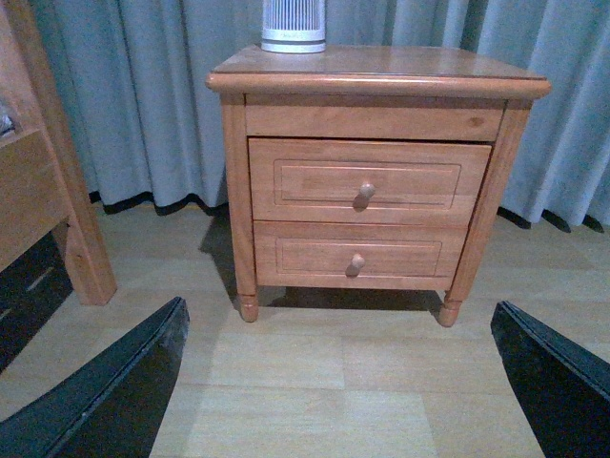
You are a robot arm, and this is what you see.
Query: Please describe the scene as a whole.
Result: A reddish-brown wooden cabinet with round drawer knobs stands on a pale floor, and a white, ribbed cylindrical object rests on its top. Blue curtains hang behind it, and part of another wooden piece of furniture is visible at the left. Two dark gripper fingers extend into view from the lower left and lower right.
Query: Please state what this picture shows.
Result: The picture shows a wooden cabinet with drawers standing on a pale floor in front of blue curtains, with dark gripper fingers at the lower edges.
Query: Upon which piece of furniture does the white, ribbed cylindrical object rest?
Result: On the wooden cabinet
Query: Distance from point (235, 102) to the plain wooden furniture leg seen at (67, 191)? Give it in centimeters.
Result: 35.2 centimeters
Query: Say the depth of point (235, 102). Give it in centimeters.
Result: 52.6 centimeters
Query: Which is the far one, point (471, 94) or the plain wooden furniture leg seen at (67, 191)?
Result: the plain wooden furniture leg seen at (67, 191)
Query: Tell me how far into the scene point (65, 214) sits, measured from the camera. Give it in centimeters.
Result: 65.5 centimeters
